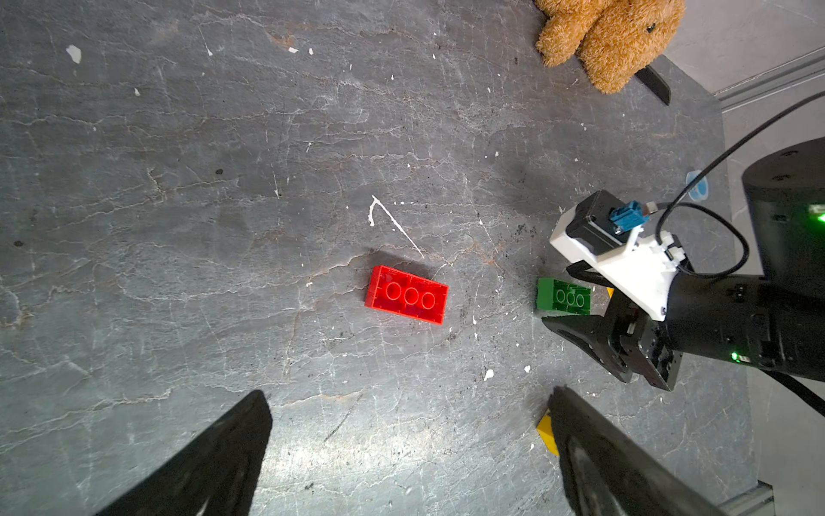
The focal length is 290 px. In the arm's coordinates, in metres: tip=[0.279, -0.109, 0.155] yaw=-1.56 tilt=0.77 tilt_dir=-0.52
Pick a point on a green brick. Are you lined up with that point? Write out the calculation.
Green brick: at (563, 298)
Where the gripper would land if lowered straight down: (330, 348)
Gap right in the picture: about 0.234 m
Gap up in the picture: about 0.035 m
Picture right, in the arm's axes = (cos(yaw), sin(yaw)) = (cos(-1.56), sin(-1.56)) = (0.011, -1.000)
Picture up, in the arm's axes = (-sin(yaw), cos(yaw)) = (1.000, 0.011)
Move = gap right * picture right + gap up * picture up = 0.234 * (0.011, -1.000) + 0.035 * (1.000, 0.011) = (0.038, -0.234) m
New position = tip + move = (0.279, -0.109) + (0.038, -0.234) = (0.317, -0.343) m
Length of the move = sqrt(0.038^2 + (-0.234)^2) = 0.237 m
Lined up (within 0.02 m)? 0.237 >= 0.02, so no
